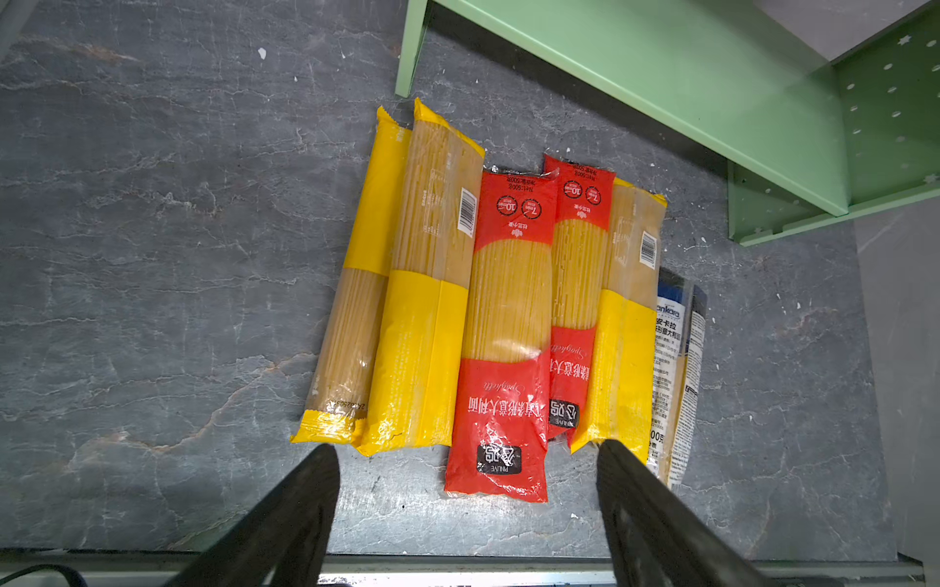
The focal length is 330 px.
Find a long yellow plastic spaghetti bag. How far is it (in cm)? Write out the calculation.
Location: (409, 418)
Edges: (403, 447), (456, 130)
Apparent span = √((456 - 403)² + (447 - 130)²) = 321 px
Actual span ≈ 25.3 cm
Distance = focal length · actual span / apparent span = 330 · 25.3 / 321 = 26.0 cm
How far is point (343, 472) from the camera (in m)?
0.266
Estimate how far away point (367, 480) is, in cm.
27.0
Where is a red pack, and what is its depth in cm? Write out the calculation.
Location: (501, 412)
Edges: (464, 335), (550, 337)
Apparent span = √((550 - 464)² + (337 - 335)²) = 86 px
Actual span ≈ 7.8 cm
Distance = focal length · actual span / apparent span = 330 · 7.8 / 86 = 29.9 cm
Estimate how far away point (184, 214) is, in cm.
26.3
